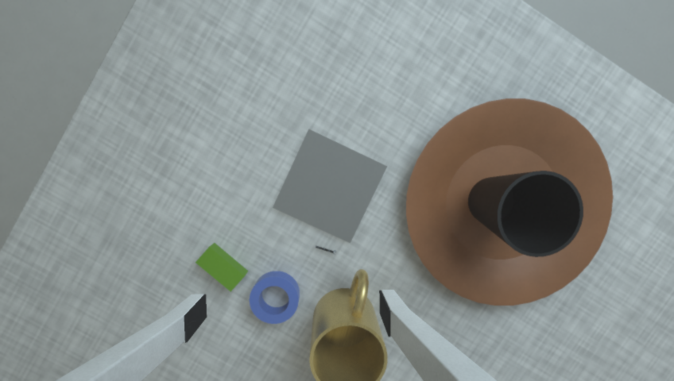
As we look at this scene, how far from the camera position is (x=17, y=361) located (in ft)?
1.282

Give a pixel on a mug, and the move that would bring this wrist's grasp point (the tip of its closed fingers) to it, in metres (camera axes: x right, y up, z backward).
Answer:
[347,343], offset (0.032, -0.120, -0.233)

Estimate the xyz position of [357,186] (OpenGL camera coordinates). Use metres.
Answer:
(0.022, 0.004, -0.379)

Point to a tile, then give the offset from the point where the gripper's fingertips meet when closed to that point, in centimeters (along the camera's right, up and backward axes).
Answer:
(329, 186), offset (1.2, 5.7, -21.5)

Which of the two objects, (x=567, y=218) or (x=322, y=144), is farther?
(x=322, y=144)

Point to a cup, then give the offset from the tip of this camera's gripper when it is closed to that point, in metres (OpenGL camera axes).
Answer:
[529, 210], offset (0.215, 0.032, -0.192)

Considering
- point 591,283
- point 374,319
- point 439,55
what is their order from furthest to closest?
1. point 591,283
2. point 439,55
3. point 374,319

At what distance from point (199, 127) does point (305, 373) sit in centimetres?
29.8

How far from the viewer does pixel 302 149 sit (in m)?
0.373

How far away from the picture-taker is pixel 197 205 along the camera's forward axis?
379 mm

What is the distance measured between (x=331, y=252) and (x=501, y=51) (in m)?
0.280

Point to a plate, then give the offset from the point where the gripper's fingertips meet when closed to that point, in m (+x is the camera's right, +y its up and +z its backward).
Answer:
(490, 154), offset (0.186, 0.091, -0.216)

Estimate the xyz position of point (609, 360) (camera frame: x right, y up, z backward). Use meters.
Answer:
(0.318, -0.199, -0.411)

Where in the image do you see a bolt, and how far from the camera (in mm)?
[327, 250], 385 mm

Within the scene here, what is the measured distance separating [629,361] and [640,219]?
169 millimetres

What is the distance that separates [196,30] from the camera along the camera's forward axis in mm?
361

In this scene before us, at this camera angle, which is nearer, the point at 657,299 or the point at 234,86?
the point at 234,86

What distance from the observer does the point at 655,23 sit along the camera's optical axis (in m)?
1.060

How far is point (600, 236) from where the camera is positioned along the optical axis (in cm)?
37.7

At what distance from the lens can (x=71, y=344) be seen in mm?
391

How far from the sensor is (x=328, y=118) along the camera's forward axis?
1.226ft

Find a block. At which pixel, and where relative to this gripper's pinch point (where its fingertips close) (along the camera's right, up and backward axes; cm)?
(222, 267), offset (-10.0, -2.8, -20.6)

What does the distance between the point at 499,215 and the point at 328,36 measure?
24.2 cm
